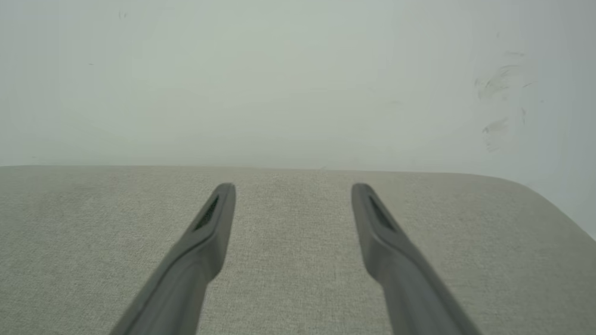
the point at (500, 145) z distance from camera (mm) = 632
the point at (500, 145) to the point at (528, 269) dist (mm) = 423
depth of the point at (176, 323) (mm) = 61
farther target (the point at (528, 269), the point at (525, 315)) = point at (528, 269)
